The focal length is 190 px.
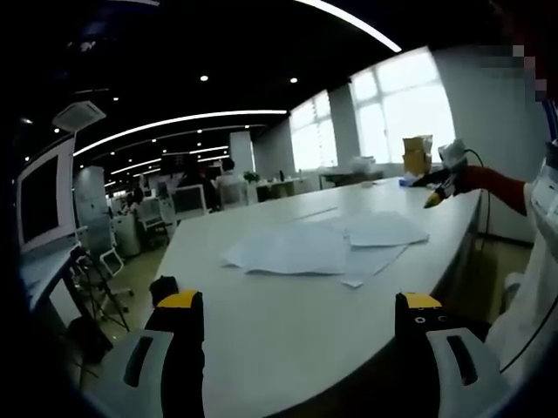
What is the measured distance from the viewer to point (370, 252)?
374 millimetres

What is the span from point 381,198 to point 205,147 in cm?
642.7

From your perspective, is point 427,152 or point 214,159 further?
point 214,159

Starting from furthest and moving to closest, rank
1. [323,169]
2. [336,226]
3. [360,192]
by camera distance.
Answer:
[323,169]
[360,192]
[336,226]

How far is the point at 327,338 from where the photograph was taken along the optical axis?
17.9 cm

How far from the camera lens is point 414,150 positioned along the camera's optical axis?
1.486 meters

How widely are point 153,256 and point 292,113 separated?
4.873 metres

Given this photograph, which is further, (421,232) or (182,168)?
(182,168)

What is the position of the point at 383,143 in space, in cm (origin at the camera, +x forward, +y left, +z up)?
(265.0, -143.1, 109.5)

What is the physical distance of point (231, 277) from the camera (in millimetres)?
341

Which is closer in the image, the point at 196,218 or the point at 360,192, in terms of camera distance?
the point at 196,218

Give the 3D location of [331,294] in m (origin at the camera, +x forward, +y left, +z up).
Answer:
(0.262, -0.055, -0.133)

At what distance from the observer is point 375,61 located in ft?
6.907

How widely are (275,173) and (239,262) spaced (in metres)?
5.824

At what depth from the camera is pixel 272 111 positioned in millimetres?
4270

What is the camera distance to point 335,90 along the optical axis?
310.6 centimetres

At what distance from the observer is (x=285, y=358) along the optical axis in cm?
15.5

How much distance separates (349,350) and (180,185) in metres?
2.407

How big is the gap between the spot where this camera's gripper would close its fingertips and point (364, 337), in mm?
138

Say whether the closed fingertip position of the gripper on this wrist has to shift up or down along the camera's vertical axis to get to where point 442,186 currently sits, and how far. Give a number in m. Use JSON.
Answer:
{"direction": "up", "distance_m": 0.107}

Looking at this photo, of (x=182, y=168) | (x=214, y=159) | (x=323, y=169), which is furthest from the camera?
(x=214, y=159)

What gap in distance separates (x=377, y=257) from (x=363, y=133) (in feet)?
10.362

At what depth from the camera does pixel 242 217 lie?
0.869m

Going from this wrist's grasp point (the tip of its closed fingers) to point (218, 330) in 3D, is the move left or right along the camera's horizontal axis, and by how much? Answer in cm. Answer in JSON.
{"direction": "left", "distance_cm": 10.6}

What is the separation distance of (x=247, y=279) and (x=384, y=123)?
10.108 feet

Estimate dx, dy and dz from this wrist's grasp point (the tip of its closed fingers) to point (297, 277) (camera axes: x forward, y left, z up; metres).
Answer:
(0.202, -0.005, -0.075)

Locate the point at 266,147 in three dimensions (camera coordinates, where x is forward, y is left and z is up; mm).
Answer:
(6065, 1038, 2152)
